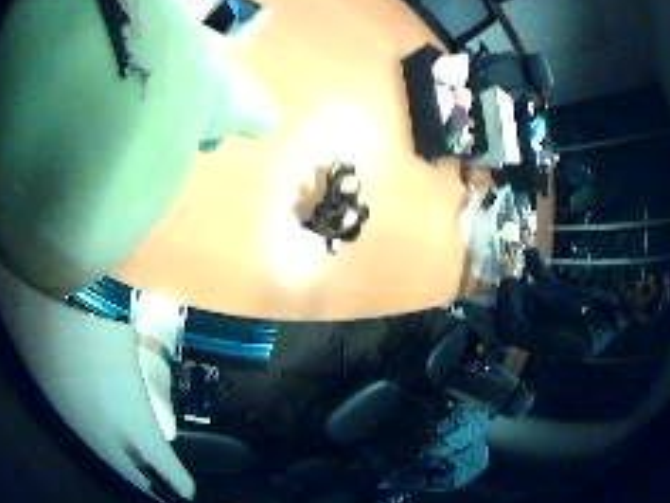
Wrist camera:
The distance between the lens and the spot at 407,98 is 59.0cm.
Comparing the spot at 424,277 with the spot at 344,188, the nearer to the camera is the spot at 344,188.
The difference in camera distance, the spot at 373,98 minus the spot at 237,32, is 22.0cm.
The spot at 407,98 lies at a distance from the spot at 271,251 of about 67.1cm.
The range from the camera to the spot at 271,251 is 49.6cm.
